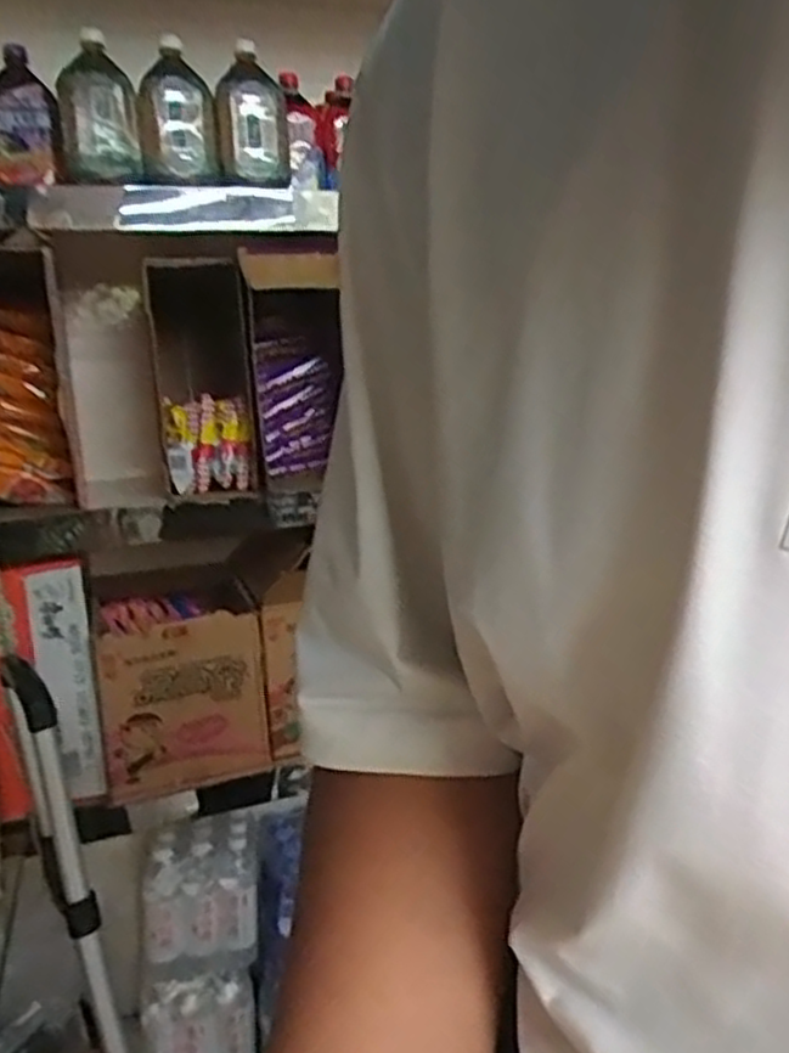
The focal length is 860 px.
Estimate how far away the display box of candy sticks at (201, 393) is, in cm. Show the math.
Edge pixels: (191, 258), (215, 493)
Real size ≈ 33.4 cm
Size in the image = √((215 − 191)² + (493 − 258)²) = 236 px
Depth = focal length × real size / size in the image = 860 × 33.4 / 236 = 121.7 cm
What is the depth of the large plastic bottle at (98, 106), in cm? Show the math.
Edge pixels: (90, 27), (106, 184)
Real size ≈ 20.9 cm
Size in the image = √((106 − 90)² + (184 − 27)²) = 158 px
Depth = focal length × real size / size in the image = 860 × 20.9 / 158 = 113.8 cm
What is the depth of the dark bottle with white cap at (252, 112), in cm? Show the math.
Edge pixels: (245, 39), (257, 187)
Real size ≈ 20.9 cm
Size in the image = √((257 − 245)² + (187 − 39)²) = 148 px
Depth = focal length × real size / size in the image = 860 × 20.9 / 148 = 121.4 cm
